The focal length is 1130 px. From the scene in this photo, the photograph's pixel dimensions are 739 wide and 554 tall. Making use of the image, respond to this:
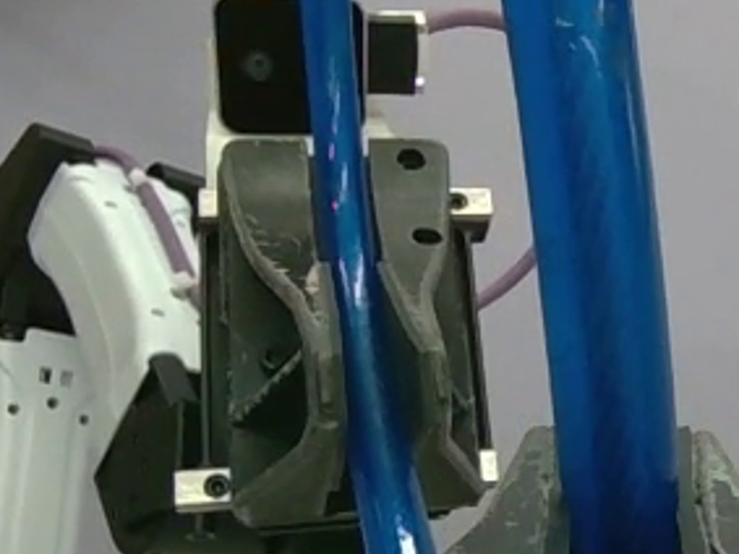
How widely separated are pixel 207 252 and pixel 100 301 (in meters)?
0.21

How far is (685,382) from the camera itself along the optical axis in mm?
835

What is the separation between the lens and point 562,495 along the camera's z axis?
11.2 centimetres

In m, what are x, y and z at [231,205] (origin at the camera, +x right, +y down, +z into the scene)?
(-0.033, -0.018, 0.302)

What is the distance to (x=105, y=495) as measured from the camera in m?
0.44

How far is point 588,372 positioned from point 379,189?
0.20 m

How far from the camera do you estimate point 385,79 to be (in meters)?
0.35

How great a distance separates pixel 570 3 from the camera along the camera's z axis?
0.11m

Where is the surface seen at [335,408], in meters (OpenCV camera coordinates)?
(-0.006, 0.027, 0.234)

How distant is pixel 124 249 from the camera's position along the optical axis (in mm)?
533

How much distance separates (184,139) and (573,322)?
73.0 centimetres

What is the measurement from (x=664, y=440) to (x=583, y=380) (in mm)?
10

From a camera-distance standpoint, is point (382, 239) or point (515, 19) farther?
point (382, 239)

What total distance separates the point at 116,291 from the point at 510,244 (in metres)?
0.37

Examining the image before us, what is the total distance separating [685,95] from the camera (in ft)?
2.56

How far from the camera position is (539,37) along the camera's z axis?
0.11 meters

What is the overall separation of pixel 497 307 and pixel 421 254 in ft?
1.81

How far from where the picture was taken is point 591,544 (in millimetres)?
98

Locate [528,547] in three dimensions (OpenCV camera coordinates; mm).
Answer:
(14, 24, 98)
